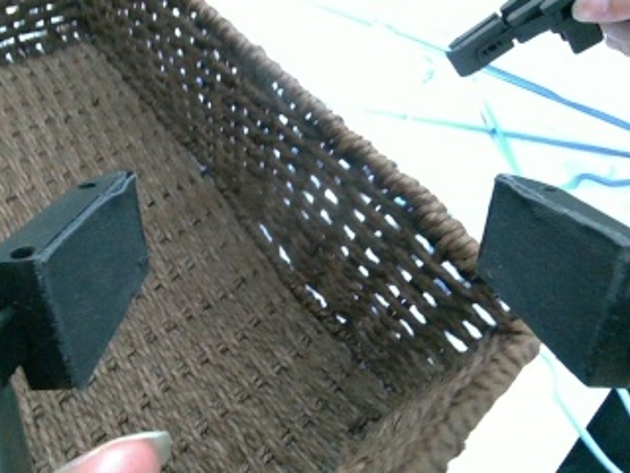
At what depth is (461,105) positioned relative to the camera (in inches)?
15.00

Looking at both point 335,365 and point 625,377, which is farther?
point 335,365

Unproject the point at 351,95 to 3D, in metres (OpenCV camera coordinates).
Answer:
(0.030, -0.119, 0.362)

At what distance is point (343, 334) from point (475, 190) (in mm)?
165

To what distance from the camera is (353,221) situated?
178mm

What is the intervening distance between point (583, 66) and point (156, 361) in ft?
1.612

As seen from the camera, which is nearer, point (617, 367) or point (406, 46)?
point (617, 367)

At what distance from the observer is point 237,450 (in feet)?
0.634

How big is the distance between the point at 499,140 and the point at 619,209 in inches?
4.07

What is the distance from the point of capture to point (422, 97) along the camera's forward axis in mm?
377

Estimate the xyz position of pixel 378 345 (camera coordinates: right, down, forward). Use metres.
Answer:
(0.031, 0.053, 0.211)

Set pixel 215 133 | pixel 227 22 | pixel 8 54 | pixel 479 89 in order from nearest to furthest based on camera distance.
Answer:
pixel 227 22 → pixel 215 133 → pixel 8 54 → pixel 479 89

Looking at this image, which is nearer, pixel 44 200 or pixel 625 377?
pixel 625 377

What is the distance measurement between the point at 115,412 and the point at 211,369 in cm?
4.8

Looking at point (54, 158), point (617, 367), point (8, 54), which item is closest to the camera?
point (617, 367)

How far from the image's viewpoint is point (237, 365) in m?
0.215

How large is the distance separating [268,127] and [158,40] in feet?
0.351

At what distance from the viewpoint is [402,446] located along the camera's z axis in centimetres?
11.9

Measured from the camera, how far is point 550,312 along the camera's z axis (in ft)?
0.271

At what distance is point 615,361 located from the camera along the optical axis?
0.241 ft

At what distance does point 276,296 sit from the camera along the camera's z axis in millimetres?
241

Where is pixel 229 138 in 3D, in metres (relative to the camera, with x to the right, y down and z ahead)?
(-0.047, -0.054, 0.232)

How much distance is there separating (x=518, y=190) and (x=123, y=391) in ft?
0.627
